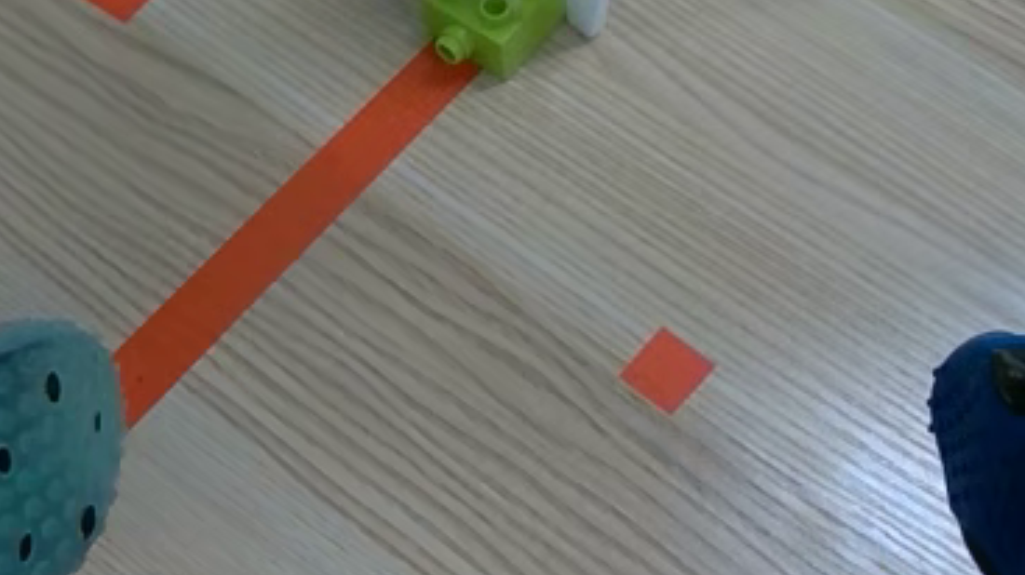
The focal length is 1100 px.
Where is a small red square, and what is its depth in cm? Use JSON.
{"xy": [663, 375], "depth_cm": 32.0}
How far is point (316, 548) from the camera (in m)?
0.292
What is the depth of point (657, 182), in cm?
34.5
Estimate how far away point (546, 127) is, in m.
0.350
